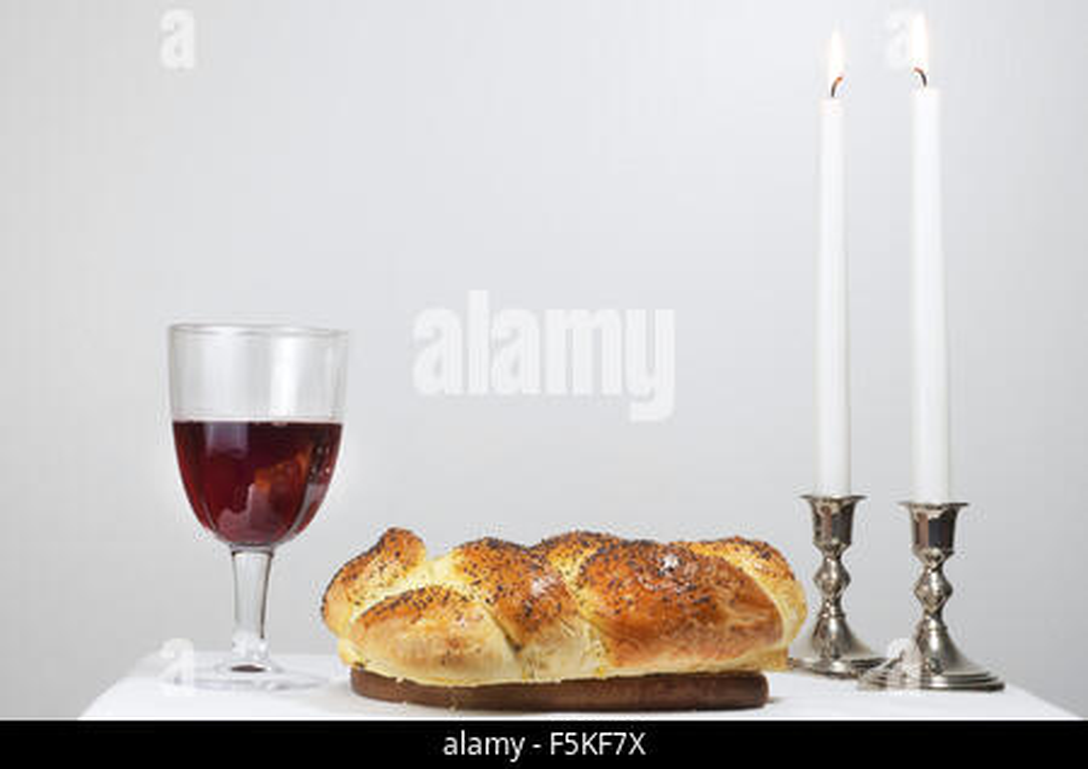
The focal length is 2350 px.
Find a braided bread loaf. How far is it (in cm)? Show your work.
Pixel: (564, 608)
Edge pixels: (322, 613), (801, 603)
Size in the image = √((801 − 322)² + (613 − 603)²) = 479 px
Physical size ≈ 22.8 cm
Distance from the camera = focal length × physical size ÷ size in the image = 2350 × 22.8 ÷ 479 = 111.9 cm
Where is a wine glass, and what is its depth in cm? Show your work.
Pixel: (257, 460)
Edge pixels: (252, 687), (257, 330)
Size in the image = √((257 − 252)² + (687 − 330)²) = 357 px
Physical size ≈ 18.1 cm
Distance from the camera = focal length × physical size ÷ size in the image = 2350 × 18.1 ÷ 357 = 119.1 cm
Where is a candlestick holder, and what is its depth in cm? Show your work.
Pixel: (932, 625)
Edge pixels: (932, 687), (934, 504)
Size in the image = √((934 − 932)² + (687 − 504)²) = 183 px
Physical size ≈ 9.6 cm
Distance from the camera = focal length × physical size ÷ size in the image = 2350 × 9.6 ÷ 183 = 123.3 cm
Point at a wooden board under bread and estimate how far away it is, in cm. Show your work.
Pixel: (579, 695)
Edge pixels: (351, 685), (762, 695)
Size in the image = √((762 − 351)² + (695 − 685)²) = 411 px
Physical size ≈ 19.7 cm
Distance from the camera = focal length × physical size ÷ size in the image = 2350 × 19.7 ÷ 411 = 112.6 cm
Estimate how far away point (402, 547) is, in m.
1.188
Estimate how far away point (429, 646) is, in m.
1.093
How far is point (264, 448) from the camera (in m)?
1.188
